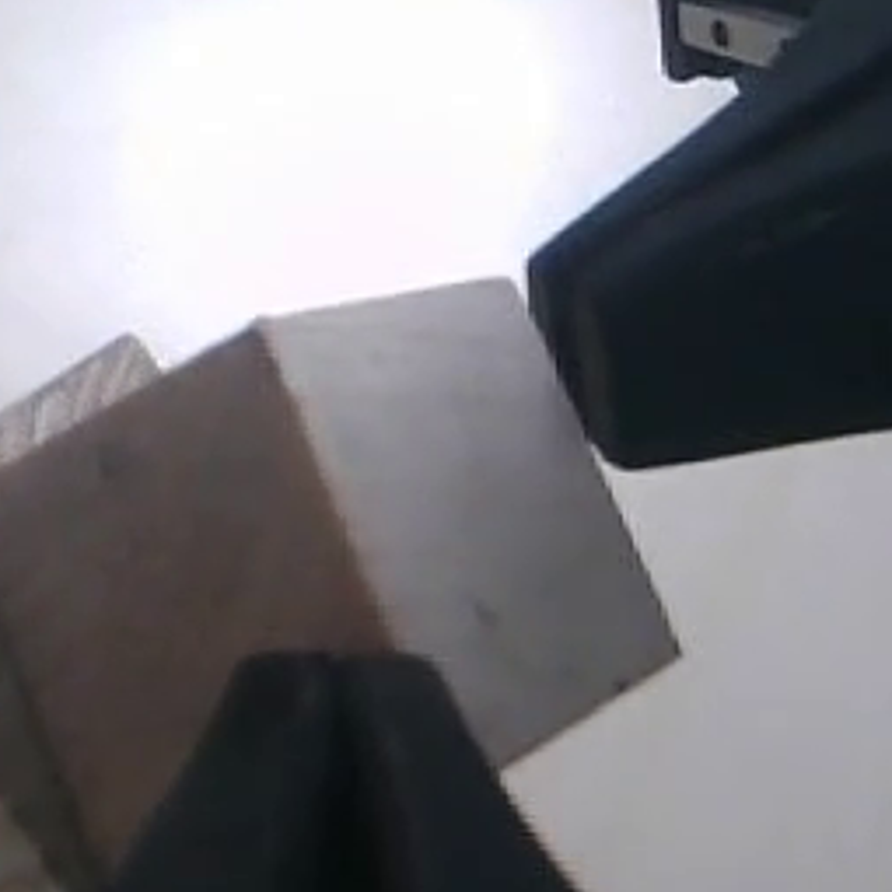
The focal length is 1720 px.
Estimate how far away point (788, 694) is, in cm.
64.8
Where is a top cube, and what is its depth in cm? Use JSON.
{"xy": [397, 526], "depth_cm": 13.0}
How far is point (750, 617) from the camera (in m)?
0.651
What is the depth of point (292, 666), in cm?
11.2
